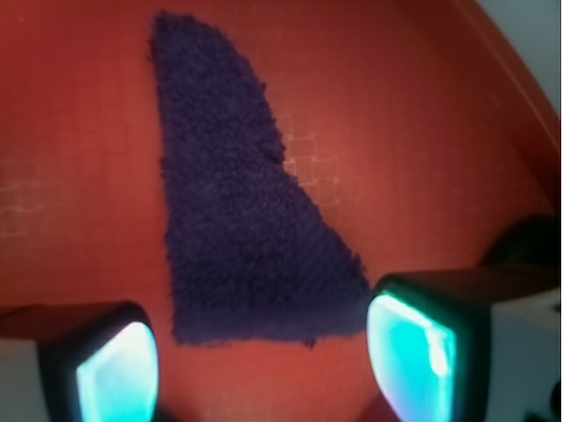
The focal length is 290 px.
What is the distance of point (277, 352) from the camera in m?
0.112

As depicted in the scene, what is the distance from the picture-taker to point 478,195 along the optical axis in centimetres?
11.7

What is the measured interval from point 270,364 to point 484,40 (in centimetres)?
15.0

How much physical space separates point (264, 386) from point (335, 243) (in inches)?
2.51

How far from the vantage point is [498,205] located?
0.119 metres

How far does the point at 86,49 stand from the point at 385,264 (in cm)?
13.4

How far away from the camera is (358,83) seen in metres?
0.105

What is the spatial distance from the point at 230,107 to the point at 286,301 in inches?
2.81

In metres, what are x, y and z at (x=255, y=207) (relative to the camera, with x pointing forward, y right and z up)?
(0.102, -0.004, 0.003)

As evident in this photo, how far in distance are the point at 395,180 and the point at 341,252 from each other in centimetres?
3.6

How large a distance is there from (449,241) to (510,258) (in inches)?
1.15

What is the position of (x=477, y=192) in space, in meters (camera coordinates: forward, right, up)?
(0.117, 0.089, 0.010)

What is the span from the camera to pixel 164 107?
98 mm

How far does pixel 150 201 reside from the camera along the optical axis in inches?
3.96

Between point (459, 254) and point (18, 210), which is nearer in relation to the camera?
point (18, 210)

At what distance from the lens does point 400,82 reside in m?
0.107

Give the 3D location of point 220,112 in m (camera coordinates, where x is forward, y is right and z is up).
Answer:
(0.099, -0.016, 0.035)

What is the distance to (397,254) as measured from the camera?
11.4cm

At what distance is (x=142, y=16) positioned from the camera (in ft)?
0.307
